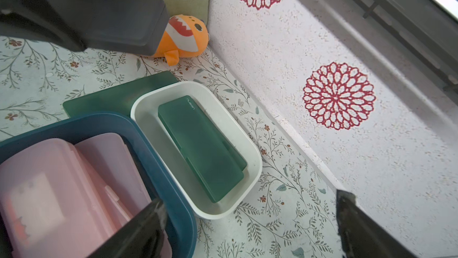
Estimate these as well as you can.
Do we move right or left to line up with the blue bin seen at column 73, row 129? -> left
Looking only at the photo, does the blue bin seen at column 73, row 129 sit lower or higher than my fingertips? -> higher
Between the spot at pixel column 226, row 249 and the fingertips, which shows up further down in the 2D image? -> the spot at pixel column 226, row 249
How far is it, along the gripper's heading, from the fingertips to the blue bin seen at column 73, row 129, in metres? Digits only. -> 0.152
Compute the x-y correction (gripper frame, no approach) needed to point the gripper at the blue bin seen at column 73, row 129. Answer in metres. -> 0.259 to the left and 0.053 down
